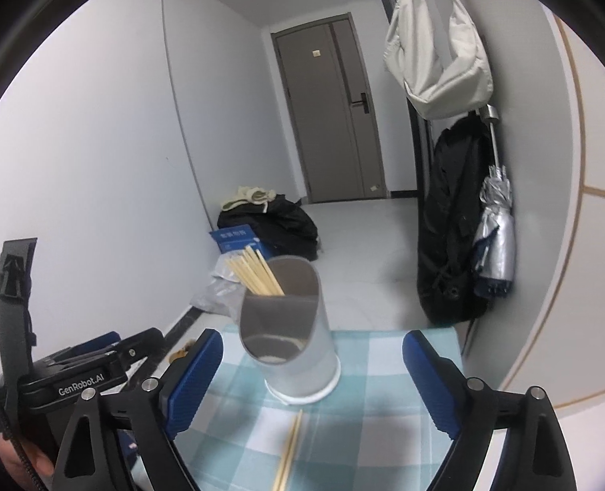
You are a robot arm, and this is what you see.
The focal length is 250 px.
1. For this image, determine the depth of point (220, 280). Report lengths in feet.
approximately 4.3 ft
2. Give me the direct distance from point (220, 280) to point (235, 242). Report lengths in feet.
approximately 0.8 ft
3. How far does point (315, 146) lie from the point of view of this shot, in feet?
approximately 7.9 ft
4. Say which is nearer to the lens: point (161, 260) or point (235, 242).
point (161, 260)
